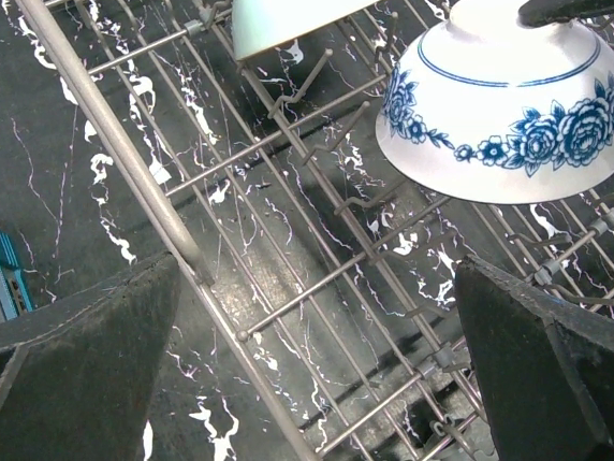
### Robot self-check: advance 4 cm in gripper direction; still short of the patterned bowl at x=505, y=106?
Yep.

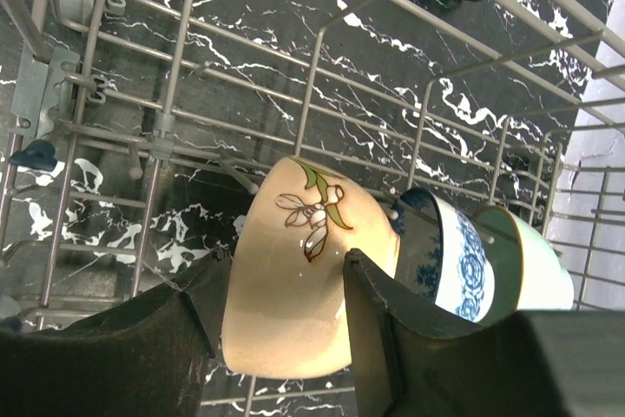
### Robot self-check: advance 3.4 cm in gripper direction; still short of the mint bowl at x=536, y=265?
Yep.

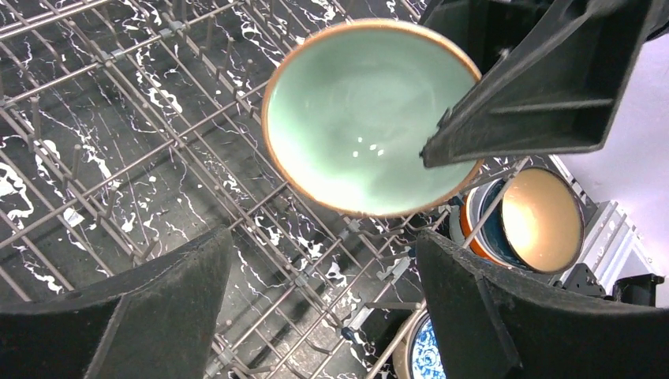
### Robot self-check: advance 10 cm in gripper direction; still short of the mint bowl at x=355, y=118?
Nope.

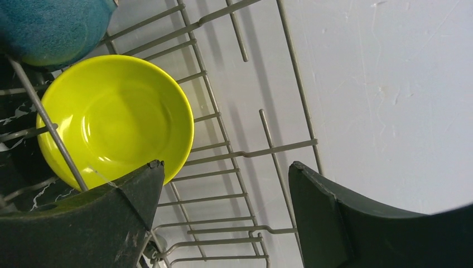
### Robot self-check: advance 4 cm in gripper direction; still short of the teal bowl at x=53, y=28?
Yep.

